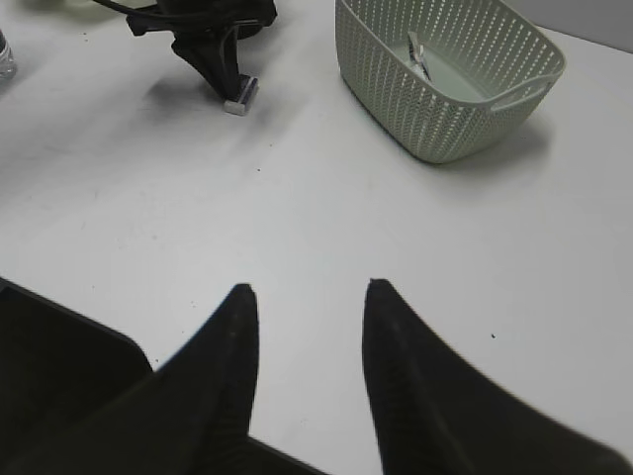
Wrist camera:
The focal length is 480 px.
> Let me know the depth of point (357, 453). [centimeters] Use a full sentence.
Point (357, 453) has a depth from the camera of 31.3 centimeters.
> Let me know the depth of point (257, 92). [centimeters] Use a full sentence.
Point (257, 92) has a depth from the camera of 50.8 centimeters.
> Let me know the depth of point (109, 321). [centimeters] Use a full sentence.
Point (109, 321) has a depth from the camera of 35.3 centimeters.
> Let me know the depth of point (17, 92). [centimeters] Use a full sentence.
Point (17, 92) has a depth from the camera of 47.9 centimeters.
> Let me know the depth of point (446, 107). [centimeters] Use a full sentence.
Point (446, 107) has a depth from the camera of 38.9 centimeters.
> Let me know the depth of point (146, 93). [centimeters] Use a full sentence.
Point (146, 93) has a depth from the camera of 49.3 centimeters.
